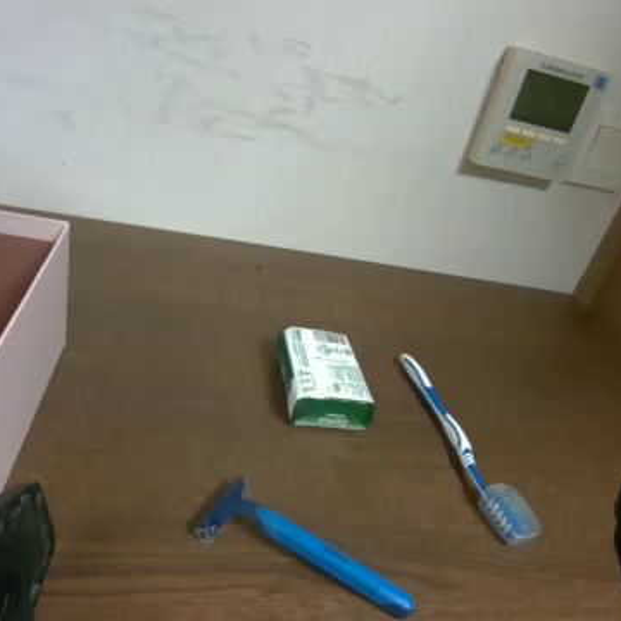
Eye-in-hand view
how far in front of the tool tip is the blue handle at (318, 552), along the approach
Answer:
13.5 centimeters
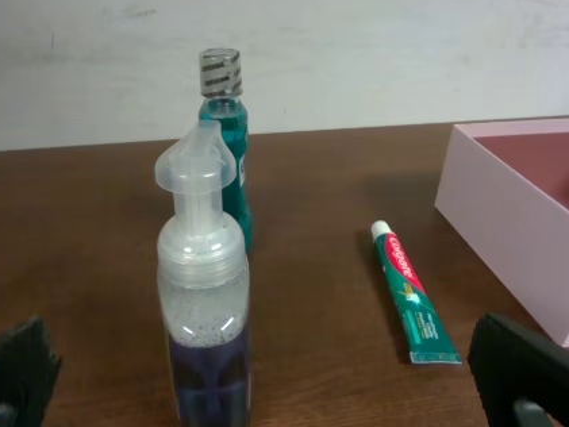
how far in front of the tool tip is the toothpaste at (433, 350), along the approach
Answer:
14.3 centimeters
